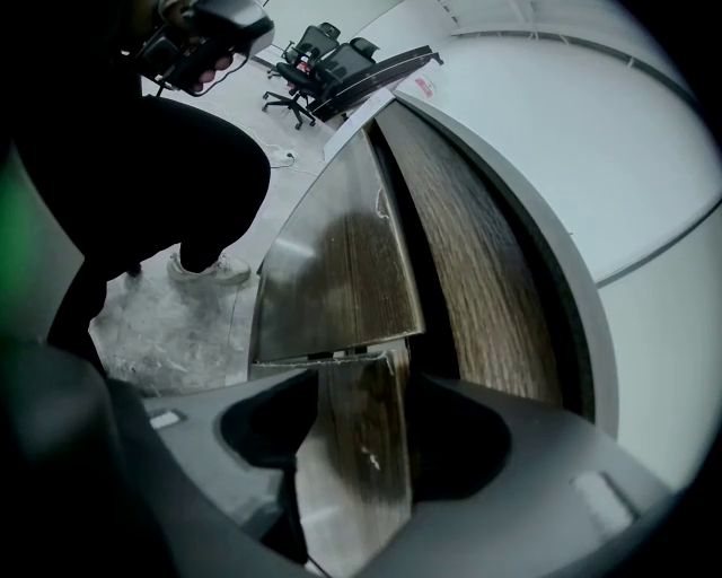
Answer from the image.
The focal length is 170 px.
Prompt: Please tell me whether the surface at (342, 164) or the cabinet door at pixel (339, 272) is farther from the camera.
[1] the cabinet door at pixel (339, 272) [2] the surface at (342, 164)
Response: 2

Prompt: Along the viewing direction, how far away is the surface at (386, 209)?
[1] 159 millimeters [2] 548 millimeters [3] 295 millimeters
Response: 1

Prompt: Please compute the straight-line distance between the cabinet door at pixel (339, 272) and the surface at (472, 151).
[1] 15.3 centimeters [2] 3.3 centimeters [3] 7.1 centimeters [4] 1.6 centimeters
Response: 1

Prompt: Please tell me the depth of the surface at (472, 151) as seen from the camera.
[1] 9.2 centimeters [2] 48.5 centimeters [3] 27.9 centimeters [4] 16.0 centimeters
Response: 1

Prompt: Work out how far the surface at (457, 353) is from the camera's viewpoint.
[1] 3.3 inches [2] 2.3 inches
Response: 1

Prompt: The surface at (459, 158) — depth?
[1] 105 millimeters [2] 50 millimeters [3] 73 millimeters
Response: 1

